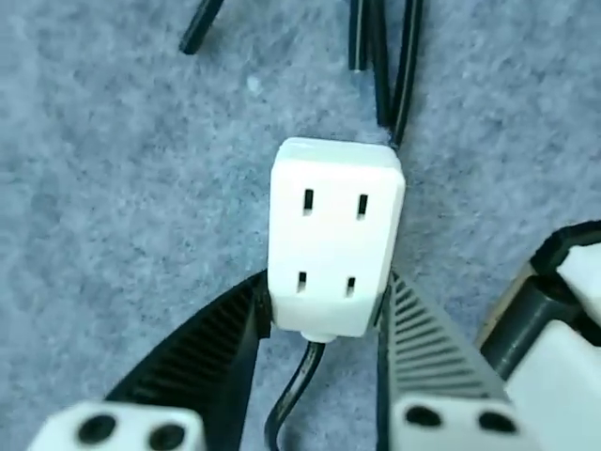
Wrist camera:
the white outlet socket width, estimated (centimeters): 3
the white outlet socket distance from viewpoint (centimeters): 10
